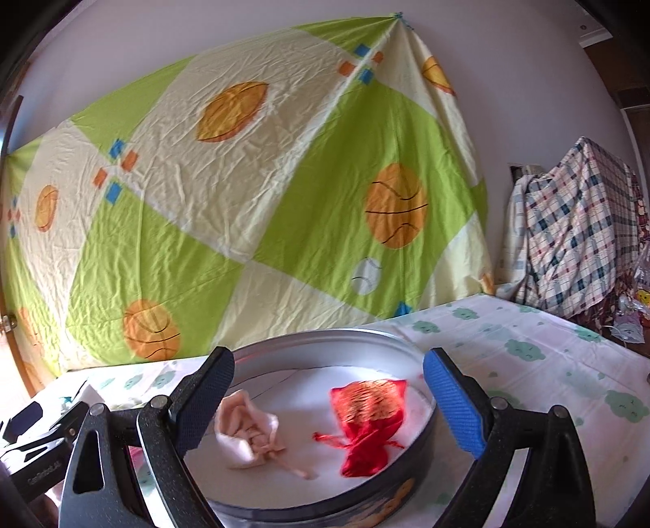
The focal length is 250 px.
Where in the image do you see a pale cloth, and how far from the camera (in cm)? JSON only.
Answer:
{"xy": [248, 430], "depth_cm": 20.8}

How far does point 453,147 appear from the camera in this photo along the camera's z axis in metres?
0.424

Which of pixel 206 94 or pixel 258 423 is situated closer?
pixel 258 423

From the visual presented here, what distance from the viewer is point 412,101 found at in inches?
16.23

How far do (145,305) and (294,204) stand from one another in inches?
13.90

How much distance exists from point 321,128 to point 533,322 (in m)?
0.502

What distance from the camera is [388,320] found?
0.480 m

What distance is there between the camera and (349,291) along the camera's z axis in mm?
475

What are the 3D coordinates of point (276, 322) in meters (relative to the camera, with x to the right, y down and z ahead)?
(-0.101, 0.083, 0.476)

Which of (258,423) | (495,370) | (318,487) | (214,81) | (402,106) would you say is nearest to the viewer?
(318,487)

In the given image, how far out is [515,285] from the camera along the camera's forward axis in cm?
46.6

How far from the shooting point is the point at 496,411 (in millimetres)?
60

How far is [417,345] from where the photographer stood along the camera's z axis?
0.364m

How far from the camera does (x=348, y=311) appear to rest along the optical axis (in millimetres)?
482

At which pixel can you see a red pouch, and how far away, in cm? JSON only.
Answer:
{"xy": [367, 423], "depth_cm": 18.1}

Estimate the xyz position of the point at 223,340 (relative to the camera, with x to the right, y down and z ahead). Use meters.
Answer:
(-0.211, 0.124, 0.463)

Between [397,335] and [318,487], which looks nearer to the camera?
[318,487]

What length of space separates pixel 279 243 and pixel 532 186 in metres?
0.624

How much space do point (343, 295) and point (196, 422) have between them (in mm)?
411
